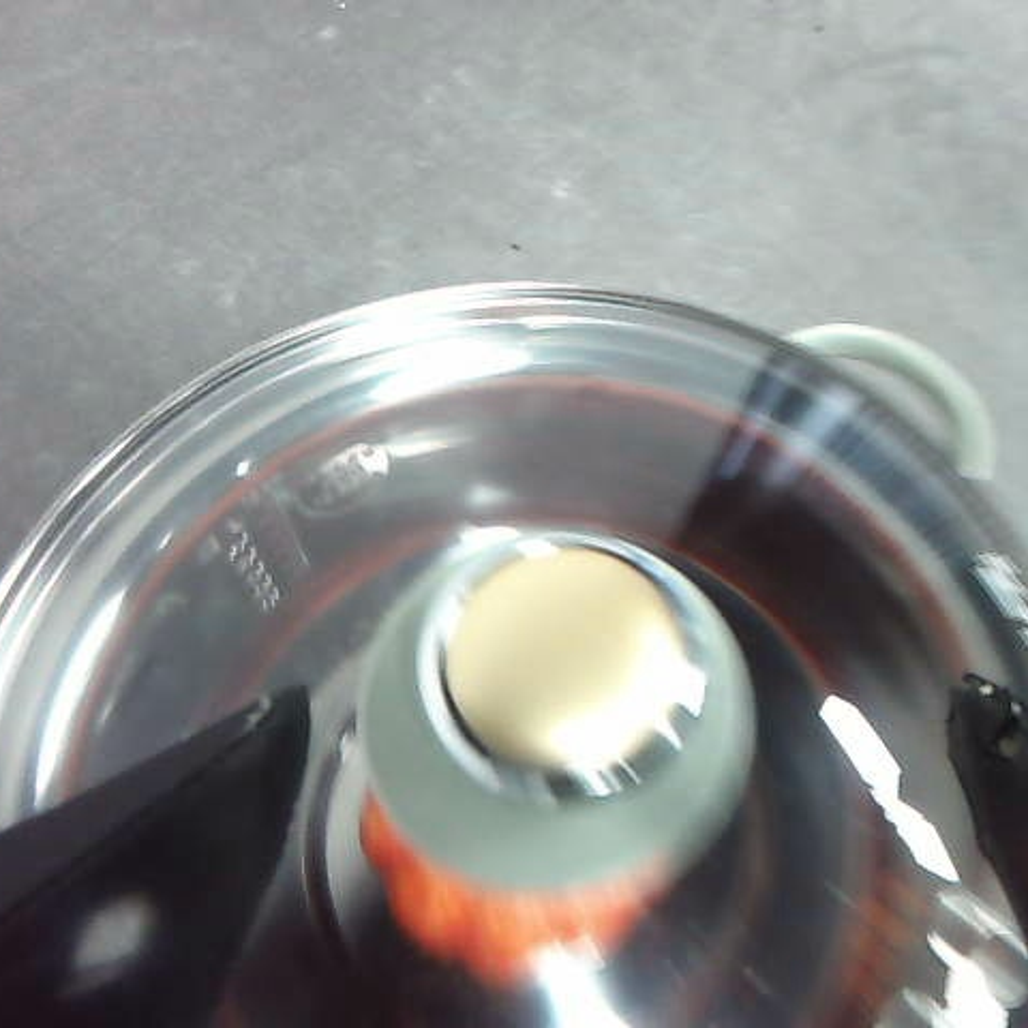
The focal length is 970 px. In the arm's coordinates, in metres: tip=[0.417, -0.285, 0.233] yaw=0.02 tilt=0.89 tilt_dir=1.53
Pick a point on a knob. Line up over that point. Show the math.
Knob: at (566, 667)
Where the gripper would land: (621, 771)
Offset right in the picture ≈ -0.010 m
Offset up in the picture ≈ 0.015 m
Picture right, in the arm's axes = (cos(yaw), sin(yaw)) = (cos(0.02), sin(0.02)) = (1.000, 0.020)
Picture up, in the arm's axes = (-sin(yaw), cos(yaw)) = (-0.020, 1.000)
Move = offset right × picture right + offset up × picture up = -0.010 × (1.000, 0.020) + 0.015 × (-0.020, 1.000) = (-0.010, 0.015) m
Target = tip + move = (0.417, -0.285) + (-0.010, 0.015) = (0.407, -0.270) m
Length of the move = √((-0.010)² + 0.015²) = 0.018 m
Lined up to begin with (within 0.02 m)? 0.018 < 0.02, so yes
